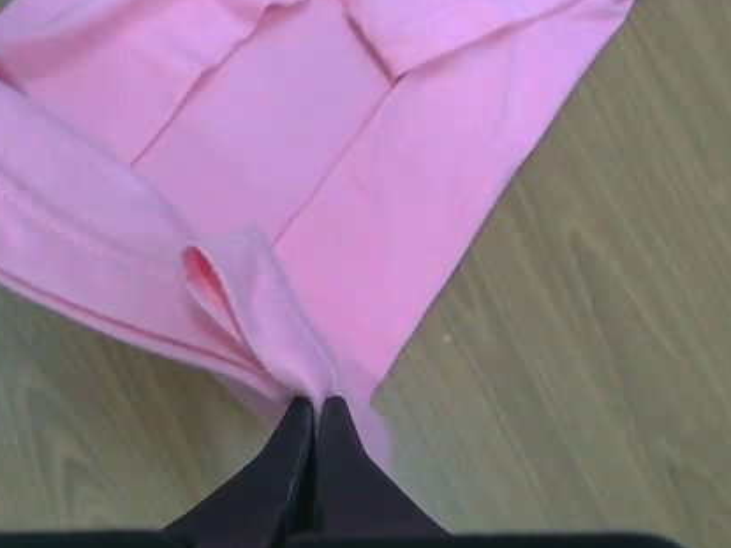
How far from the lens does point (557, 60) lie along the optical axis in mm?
391

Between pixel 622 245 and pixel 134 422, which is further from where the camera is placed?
pixel 622 245

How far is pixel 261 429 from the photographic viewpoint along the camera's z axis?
32.8 cm

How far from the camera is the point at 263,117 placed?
35.2cm

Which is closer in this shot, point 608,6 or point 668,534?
point 668,534

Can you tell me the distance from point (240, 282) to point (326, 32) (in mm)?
249

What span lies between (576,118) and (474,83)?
63 mm

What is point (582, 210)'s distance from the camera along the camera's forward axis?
1.264 feet

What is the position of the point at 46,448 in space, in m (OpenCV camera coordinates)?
(-0.145, 0.079, 0.306)

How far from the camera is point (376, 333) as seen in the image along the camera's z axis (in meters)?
0.35

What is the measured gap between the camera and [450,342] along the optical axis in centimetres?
35.6

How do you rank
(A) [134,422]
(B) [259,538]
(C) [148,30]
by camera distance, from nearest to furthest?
1. (B) [259,538]
2. (A) [134,422]
3. (C) [148,30]

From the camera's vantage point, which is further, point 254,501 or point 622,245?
point 622,245

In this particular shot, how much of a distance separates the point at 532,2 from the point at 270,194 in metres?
0.18

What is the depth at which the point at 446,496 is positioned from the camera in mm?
342

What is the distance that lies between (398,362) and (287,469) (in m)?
0.25

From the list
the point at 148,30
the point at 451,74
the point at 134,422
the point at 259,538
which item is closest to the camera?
the point at 259,538

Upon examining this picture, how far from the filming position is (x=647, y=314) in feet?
1.26

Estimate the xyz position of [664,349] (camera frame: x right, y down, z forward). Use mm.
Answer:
(164, 42, 382)

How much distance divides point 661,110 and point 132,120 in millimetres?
290

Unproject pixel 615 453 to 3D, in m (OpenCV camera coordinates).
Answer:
(0.132, 0.095, 0.366)

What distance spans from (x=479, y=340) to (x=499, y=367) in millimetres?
17

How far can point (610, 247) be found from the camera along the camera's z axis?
0.39 meters
